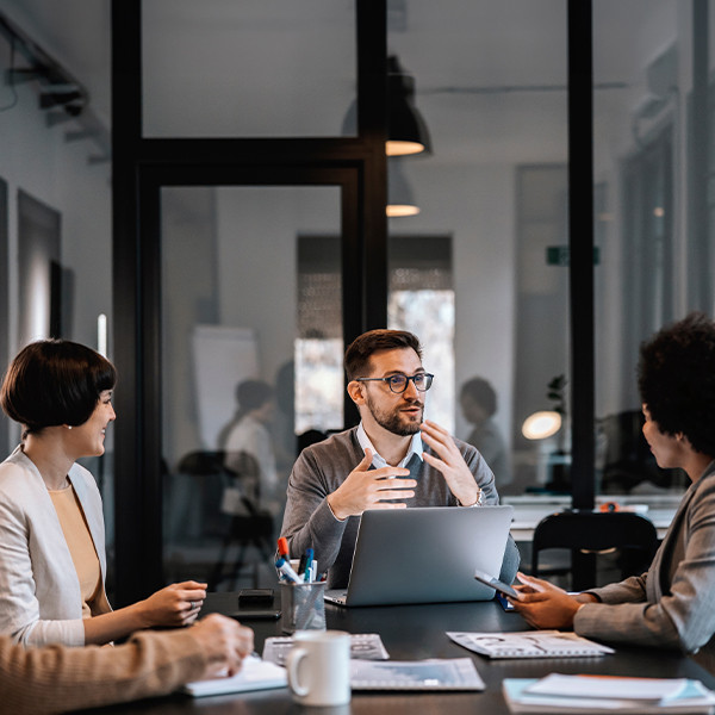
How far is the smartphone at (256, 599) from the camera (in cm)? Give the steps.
Opposite edges: (237, 599), (274, 599)
Actual size across the line of sight ≈ 8.7 cm
Size in pixels = 274 - 237 = 37 px
Focal length ≈ 1020 px
Distance from the camera = focal length · actual size / size in pixels = 1020 · 8.7 / 37 = 239.8 cm
